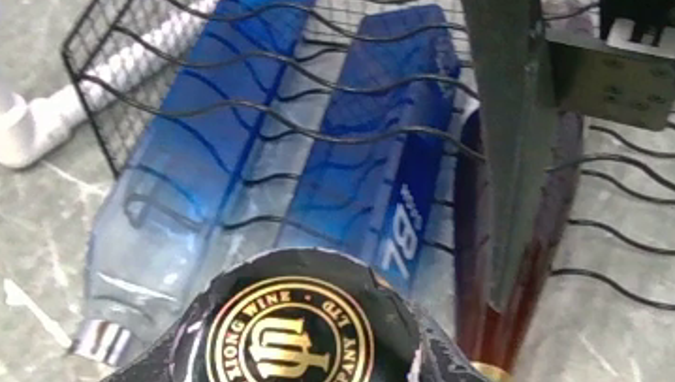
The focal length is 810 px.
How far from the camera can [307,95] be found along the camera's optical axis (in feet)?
1.909

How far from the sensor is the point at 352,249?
0.408 m

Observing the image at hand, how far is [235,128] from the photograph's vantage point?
1.597 feet

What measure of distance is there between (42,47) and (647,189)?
46.2cm

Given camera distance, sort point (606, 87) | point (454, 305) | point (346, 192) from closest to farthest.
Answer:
point (606, 87), point (346, 192), point (454, 305)

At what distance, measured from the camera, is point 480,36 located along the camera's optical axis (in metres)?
0.236

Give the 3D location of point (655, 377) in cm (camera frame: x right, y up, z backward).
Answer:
(17.4, -10.2, -43.6)

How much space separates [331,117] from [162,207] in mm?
116

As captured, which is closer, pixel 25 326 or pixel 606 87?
pixel 606 87

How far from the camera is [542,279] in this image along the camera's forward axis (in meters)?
0.432

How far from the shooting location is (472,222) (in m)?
0.447

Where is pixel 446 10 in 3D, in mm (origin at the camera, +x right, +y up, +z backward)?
(86, 142, -644)

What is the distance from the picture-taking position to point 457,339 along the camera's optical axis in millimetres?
411

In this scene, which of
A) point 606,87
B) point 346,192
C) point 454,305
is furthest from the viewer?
point 454,305

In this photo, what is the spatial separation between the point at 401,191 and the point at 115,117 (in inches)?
9.85

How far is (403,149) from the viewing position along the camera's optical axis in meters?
0.452

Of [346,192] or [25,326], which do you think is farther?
[25,326]

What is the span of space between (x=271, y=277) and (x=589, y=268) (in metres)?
0.411

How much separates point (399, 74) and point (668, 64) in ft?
0.866

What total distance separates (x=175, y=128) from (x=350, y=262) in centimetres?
38.9

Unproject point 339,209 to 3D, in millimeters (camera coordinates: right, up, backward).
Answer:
(1, -10, -430)

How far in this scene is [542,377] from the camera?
0.441 m
